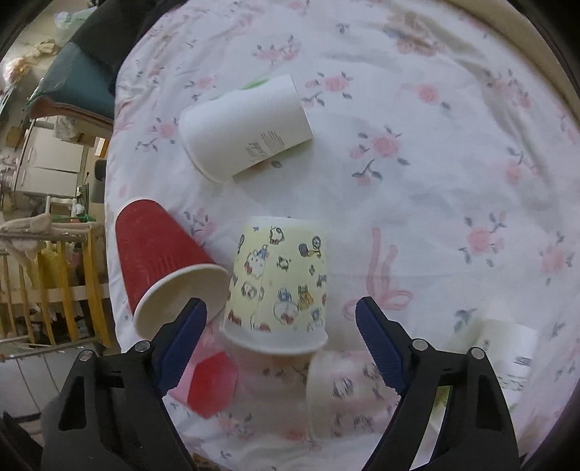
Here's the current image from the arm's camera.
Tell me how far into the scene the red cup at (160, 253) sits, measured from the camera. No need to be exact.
About 14 cm.

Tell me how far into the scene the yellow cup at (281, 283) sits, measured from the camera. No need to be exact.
About 11 cm.

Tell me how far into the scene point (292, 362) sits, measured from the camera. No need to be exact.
About 17 cm.

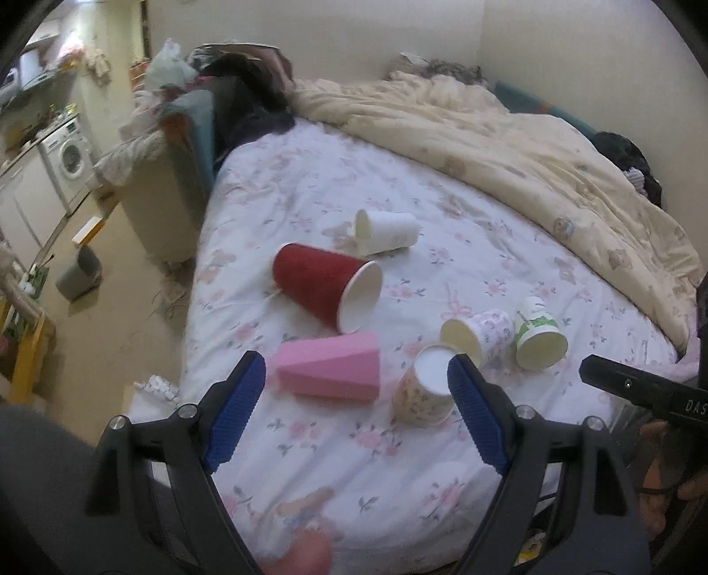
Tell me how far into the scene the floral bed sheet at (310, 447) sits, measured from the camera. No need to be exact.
About 22 cm.

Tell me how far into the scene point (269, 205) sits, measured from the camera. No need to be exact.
About 47 cm.

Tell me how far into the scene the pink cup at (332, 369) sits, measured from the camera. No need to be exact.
About 23 cm.

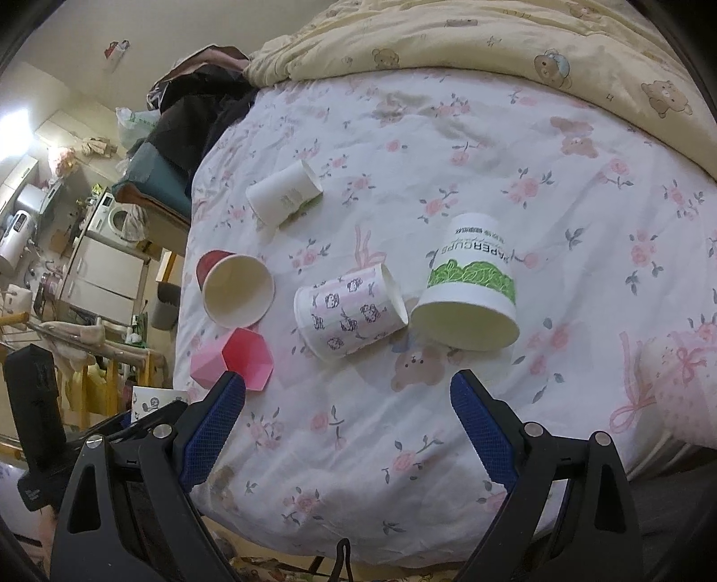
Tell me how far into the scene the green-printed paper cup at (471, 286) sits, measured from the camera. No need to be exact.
About 14 cm.

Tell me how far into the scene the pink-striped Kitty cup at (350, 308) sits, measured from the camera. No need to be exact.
About 20 cm.

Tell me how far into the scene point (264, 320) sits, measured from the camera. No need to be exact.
About 32 cm.

